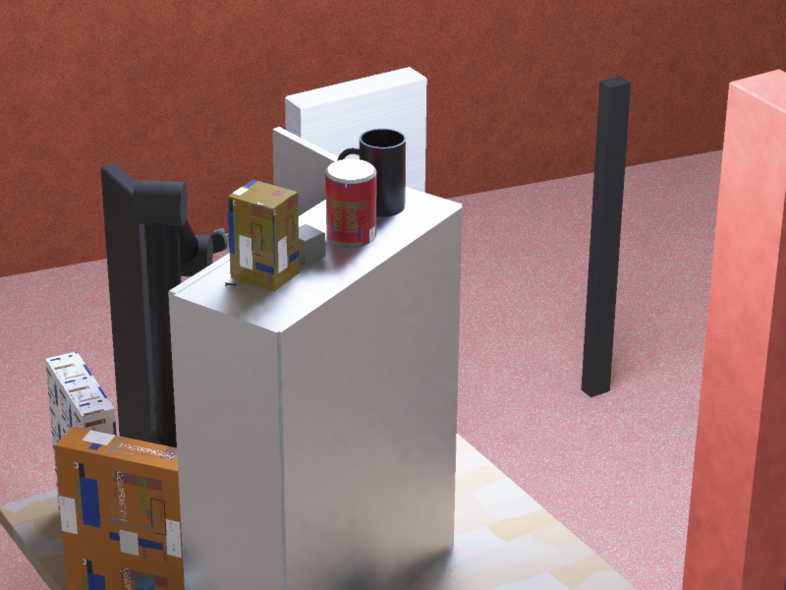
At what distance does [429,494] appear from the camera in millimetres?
3294

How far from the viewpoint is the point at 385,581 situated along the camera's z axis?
10.669 feet

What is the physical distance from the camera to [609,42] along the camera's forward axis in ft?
21.09

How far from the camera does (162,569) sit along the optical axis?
320.2 cm

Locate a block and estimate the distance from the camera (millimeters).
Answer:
(310, 244), 2937 millimeters

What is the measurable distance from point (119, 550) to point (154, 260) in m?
0.46

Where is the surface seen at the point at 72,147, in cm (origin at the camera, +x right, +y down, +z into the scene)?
(-91.8, -42.3, 590.1)

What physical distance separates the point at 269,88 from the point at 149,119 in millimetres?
369

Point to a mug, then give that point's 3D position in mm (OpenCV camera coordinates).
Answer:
(386, 165), at (-9, -191, 3040)

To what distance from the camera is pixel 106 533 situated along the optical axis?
320.6 centimetres

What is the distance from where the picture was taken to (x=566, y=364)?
5604mm

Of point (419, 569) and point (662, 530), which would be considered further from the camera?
point (662, 530)

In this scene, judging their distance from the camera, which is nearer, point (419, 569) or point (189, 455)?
point (189, 455)

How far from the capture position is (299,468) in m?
2.93

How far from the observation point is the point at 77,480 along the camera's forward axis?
3175mm

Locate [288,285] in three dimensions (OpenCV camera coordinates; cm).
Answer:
(-14.7, -1.3, 289.6)

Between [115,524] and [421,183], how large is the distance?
1697mm

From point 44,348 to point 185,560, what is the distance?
2645 millimetres

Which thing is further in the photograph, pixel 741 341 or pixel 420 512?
pixel 741 341
